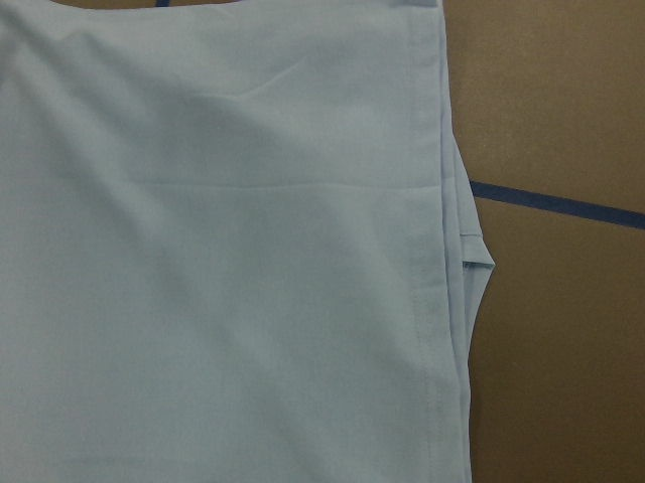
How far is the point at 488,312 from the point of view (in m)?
0.280

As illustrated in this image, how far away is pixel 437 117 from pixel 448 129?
0.43 inches

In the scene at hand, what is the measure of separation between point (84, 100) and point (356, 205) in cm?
20.2

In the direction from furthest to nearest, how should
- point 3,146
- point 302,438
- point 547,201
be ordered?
point 3,146 → point 547,201 → point 302,438

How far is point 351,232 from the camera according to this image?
29.0cm

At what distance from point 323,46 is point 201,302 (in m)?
0.191

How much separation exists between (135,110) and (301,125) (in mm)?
114

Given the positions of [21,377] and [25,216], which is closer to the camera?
[21,377]

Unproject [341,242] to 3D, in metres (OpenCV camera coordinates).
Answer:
(0.011, 0.001, 0.289)

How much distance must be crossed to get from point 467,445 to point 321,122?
0.215 meters

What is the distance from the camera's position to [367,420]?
266mm

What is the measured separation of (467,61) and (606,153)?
107 mm

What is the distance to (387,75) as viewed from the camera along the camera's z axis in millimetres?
313

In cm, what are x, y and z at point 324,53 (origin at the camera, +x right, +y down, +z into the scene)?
(0.0, -12.8, 32.0)

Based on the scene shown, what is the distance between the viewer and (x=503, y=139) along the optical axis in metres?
0.301

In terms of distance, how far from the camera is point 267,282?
28.7cm

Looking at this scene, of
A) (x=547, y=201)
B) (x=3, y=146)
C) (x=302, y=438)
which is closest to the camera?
(x=302, y=438)

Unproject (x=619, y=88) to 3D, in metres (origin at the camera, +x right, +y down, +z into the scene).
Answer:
(0.193, -0.100, 0.304)

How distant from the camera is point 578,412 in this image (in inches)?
10.44

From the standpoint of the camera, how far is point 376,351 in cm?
27.3

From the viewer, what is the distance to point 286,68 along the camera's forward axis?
1.042 ft

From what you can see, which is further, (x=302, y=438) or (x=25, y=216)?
(x=25, y=216)

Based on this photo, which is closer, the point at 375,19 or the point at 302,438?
the point at 302,438
